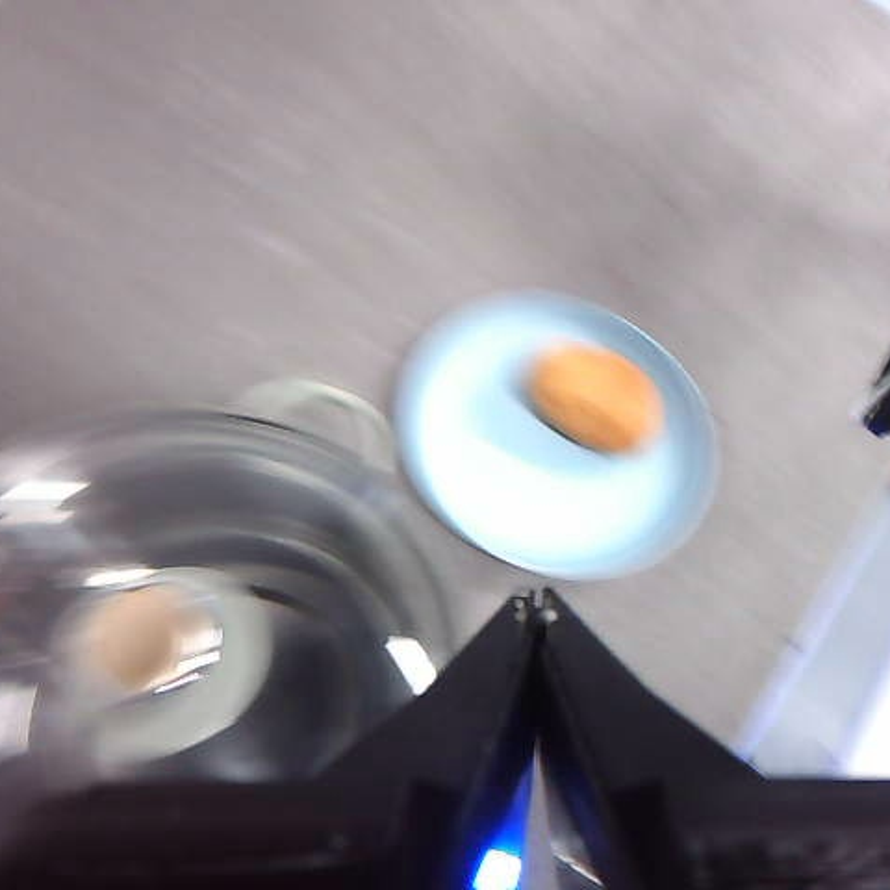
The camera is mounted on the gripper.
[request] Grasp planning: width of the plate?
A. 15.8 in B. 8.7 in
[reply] B
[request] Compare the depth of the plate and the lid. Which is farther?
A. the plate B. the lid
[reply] A
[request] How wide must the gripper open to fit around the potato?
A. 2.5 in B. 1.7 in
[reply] A
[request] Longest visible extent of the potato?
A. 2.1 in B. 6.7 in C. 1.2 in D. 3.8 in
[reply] D
